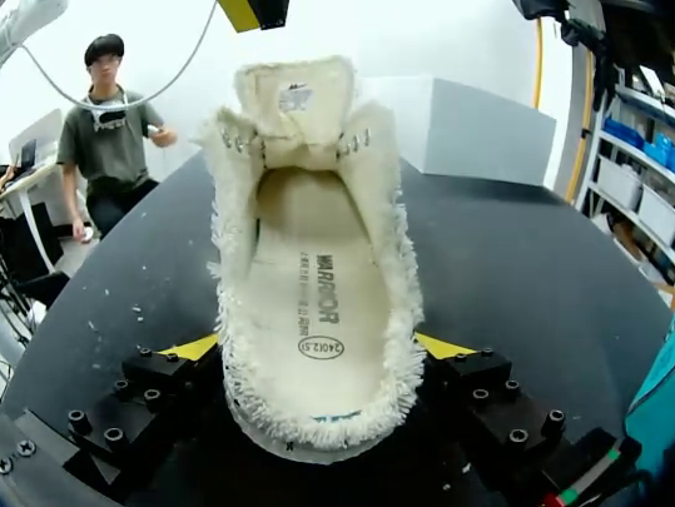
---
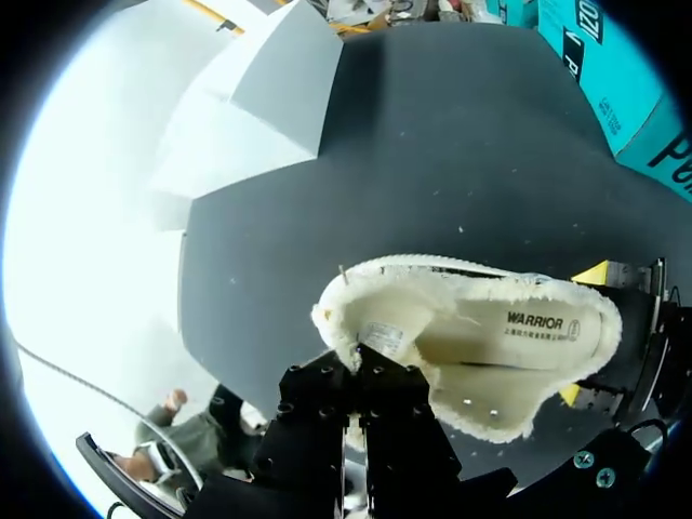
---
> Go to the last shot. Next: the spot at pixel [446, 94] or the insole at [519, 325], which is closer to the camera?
the insole at [519, 325]
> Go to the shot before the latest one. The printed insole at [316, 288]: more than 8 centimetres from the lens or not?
yep
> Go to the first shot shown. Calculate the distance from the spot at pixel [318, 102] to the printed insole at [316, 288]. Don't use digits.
twelve centimetres
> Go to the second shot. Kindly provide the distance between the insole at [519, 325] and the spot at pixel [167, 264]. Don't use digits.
one hundred twenty-four centimetres
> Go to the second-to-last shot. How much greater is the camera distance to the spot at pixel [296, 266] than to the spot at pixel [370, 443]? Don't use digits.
six centimetres
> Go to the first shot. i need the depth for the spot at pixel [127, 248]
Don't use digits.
eighteen centimetres
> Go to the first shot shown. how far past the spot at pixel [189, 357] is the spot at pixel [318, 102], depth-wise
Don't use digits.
eight centimetres
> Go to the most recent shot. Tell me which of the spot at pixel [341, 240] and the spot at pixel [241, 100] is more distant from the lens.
the spot at pixel [341, 240]
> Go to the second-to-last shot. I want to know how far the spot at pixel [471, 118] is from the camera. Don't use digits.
thirty-one centimetres
